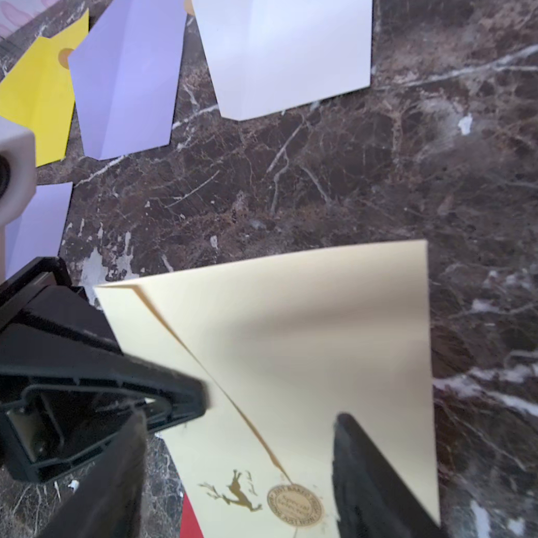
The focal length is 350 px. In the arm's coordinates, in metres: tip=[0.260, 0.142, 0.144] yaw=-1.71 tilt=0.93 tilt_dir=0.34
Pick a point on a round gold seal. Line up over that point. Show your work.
Round gold seal: pixel (293, 507)
Going straight down, the gripper lands at: (292, 419)
Gap right in the image ~ -0.015 m
Gap up in the image ~ -0.035 m
Image right, in the arm's axes = (cos(yaw), sin(yaw)) = (cos(-1.71), sin(-1.71)) = (-0.139, -0.990)
Image up, in the arm's axes = (-sin(yaw), cos(yaw)) = (0.990, -0.139)
Move = gap right * image right + gap up * image up = -0.015 * (-0.139, -0.990) + (-0.035) * (0.990, -0.139) = (-0.033, 0.020) m
New position = tip + move = (0.260, 0.142) + (-0.033, 0.020) = (0.227, 0.162) m
Distance to move = sqrt((-0.033)**2 + 0.020**2) = 0.039 m
Lined up to begin with (within 0.02 m)? 0.039 >= 0.02, so no
